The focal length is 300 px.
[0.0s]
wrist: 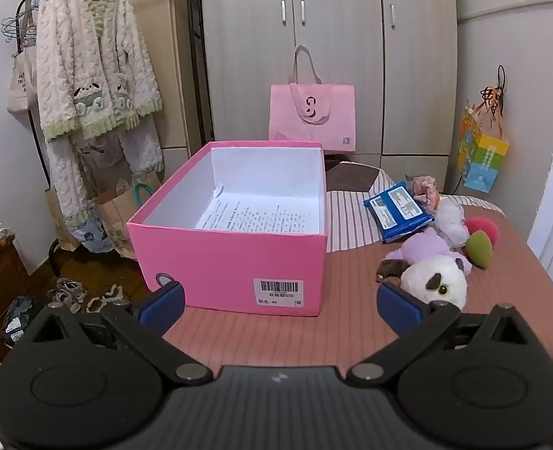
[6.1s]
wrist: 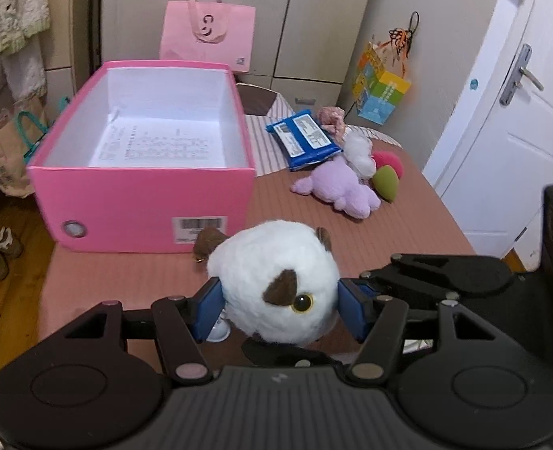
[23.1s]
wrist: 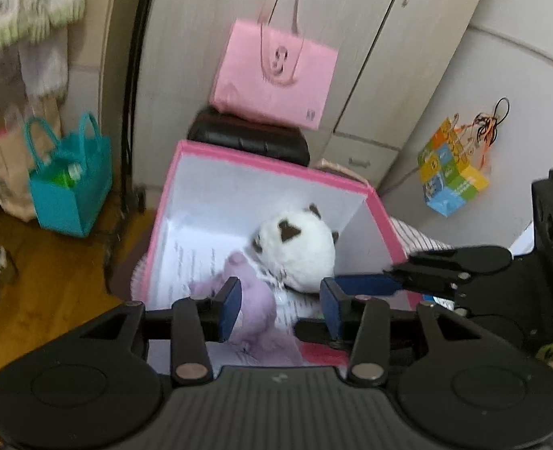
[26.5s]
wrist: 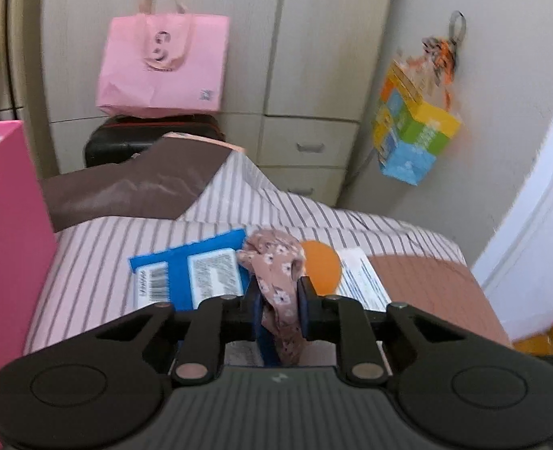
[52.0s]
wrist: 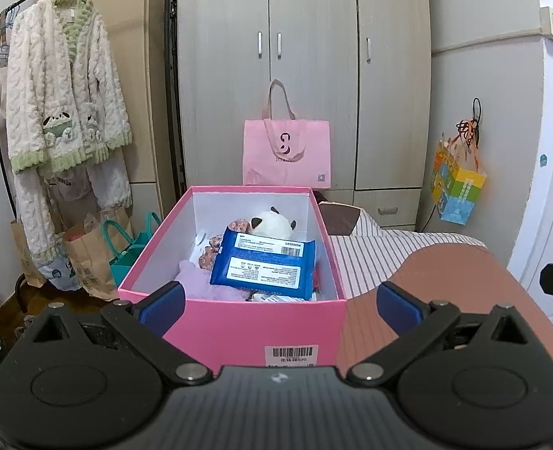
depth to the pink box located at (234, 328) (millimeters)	249
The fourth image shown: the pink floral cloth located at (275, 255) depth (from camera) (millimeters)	143
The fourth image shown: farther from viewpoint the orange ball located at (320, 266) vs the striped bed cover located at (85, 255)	striped bed cover
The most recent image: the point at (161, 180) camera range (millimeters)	1310
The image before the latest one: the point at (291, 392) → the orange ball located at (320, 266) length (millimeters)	121
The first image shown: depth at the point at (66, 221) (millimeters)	926
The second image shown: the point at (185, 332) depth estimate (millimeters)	82
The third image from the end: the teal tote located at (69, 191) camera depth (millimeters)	649
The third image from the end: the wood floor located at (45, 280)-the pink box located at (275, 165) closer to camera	pink box
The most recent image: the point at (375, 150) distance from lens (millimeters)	1187
